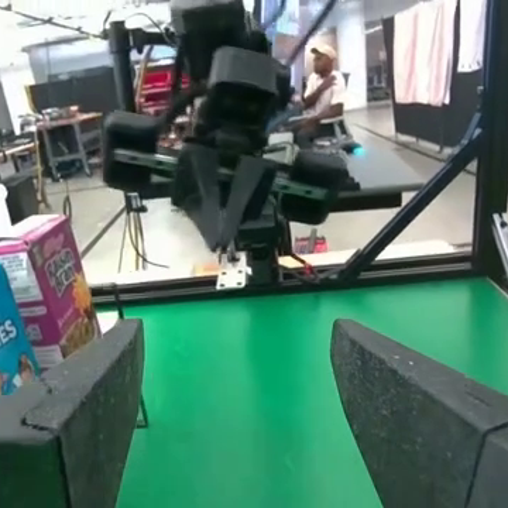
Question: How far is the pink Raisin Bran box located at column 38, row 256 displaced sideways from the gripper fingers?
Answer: left 0.125 m

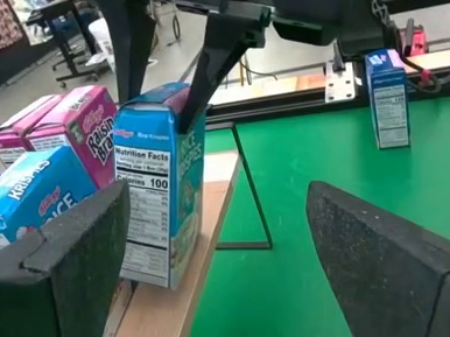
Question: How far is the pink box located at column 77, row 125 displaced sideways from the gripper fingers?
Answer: left 0.095 m

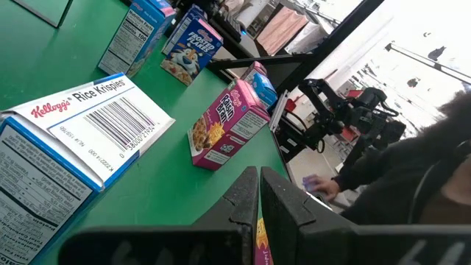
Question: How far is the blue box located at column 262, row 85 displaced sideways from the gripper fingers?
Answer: right 0.035 m

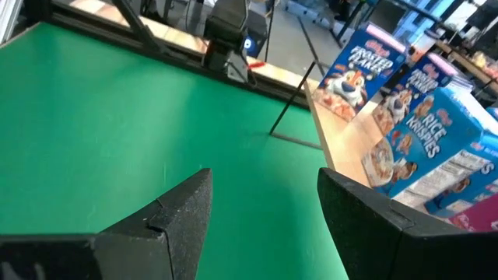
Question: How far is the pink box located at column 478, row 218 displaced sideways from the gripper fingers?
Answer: right 0.192 m

